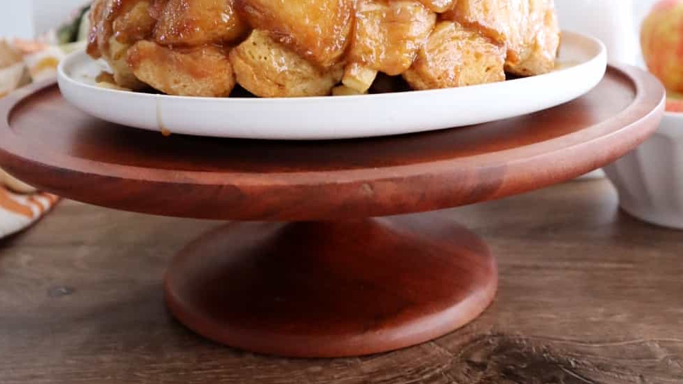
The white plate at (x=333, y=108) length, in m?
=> 0.234 metres
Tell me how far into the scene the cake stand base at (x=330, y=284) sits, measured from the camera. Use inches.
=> 26.9 inches
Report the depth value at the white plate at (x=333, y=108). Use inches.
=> 22.9 inches
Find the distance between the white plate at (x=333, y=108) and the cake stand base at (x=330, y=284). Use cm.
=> 13.9 centimetres
